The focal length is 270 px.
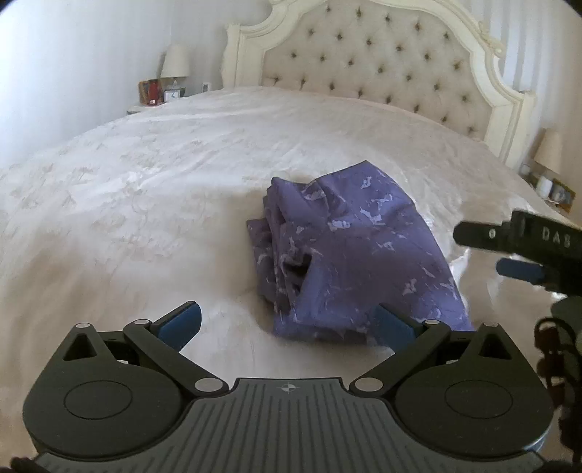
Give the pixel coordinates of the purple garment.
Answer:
(349,262)

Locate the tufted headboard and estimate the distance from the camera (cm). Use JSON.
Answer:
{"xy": [382, 62], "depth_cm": 100.0}

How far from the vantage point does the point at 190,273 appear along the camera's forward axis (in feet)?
0.905

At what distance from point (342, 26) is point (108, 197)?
1267mm

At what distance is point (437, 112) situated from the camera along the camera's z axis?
1.009 m

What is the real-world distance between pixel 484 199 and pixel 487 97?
81.6 cm

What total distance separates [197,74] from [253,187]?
1.554 m

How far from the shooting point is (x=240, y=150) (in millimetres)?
579

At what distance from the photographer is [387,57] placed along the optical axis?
0.977 m

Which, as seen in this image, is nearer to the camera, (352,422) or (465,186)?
(352,422)

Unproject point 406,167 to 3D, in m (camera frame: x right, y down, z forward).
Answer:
(0.289, -0.188, 0.608)

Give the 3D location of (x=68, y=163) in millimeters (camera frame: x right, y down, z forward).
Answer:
(-499, -180, 441)

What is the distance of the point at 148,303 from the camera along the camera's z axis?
9.21 inches

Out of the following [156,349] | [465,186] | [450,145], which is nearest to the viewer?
[156,349]

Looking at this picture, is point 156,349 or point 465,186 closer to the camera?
point 156,349

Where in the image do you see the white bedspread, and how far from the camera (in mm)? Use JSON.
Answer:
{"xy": [146, 189], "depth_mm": 395}

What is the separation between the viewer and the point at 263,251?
29.6 centimetres

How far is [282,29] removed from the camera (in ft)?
3.586

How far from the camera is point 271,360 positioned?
20.7 centimetres

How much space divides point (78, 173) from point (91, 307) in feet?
1.221
